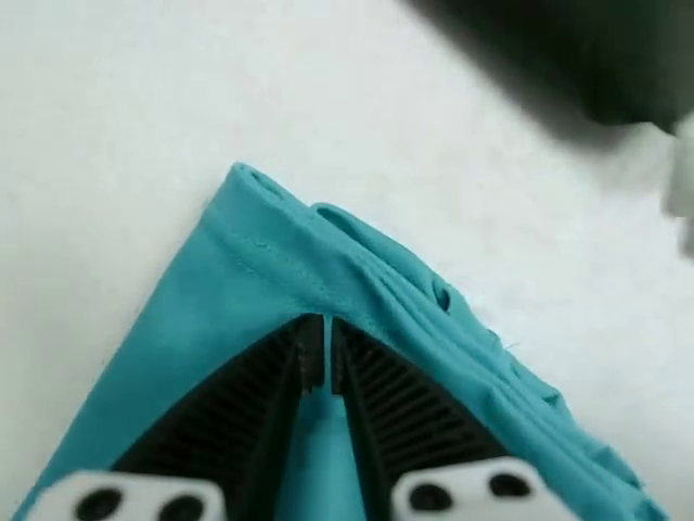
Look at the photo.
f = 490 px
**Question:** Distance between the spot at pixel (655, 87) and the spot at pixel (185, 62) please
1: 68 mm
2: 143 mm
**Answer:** 2

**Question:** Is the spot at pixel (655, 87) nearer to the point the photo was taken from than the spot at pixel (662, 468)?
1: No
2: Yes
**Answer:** 2

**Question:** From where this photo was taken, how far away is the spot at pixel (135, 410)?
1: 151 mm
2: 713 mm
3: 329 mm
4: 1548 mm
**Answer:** 1

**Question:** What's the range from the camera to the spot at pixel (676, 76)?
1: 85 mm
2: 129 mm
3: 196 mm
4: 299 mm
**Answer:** 2

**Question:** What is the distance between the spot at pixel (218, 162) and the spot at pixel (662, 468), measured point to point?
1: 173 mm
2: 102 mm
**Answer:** 1

